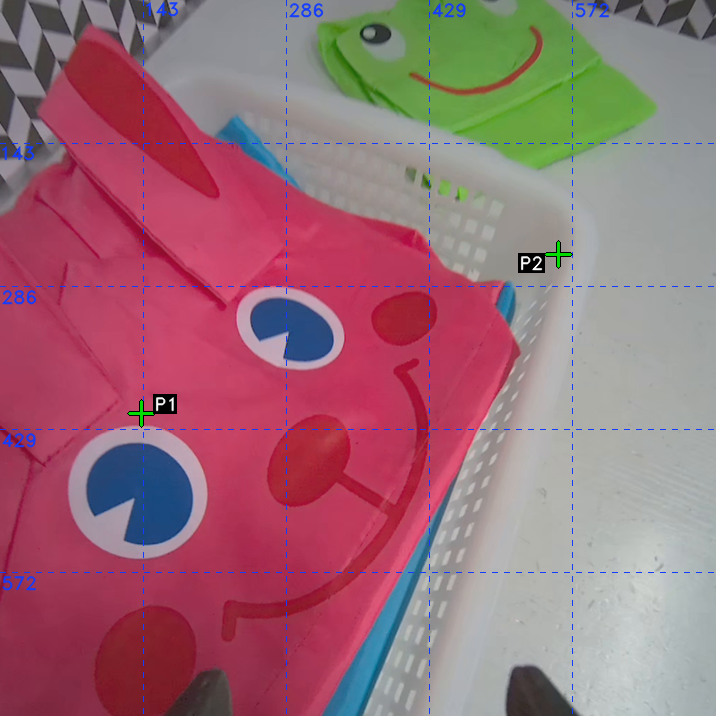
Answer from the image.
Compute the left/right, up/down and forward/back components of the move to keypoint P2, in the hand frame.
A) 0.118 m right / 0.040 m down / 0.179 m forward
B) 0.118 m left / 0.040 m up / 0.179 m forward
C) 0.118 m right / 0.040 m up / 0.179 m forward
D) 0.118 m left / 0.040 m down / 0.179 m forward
C
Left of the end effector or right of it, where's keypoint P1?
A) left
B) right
A
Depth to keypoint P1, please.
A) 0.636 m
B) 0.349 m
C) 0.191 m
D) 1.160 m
C
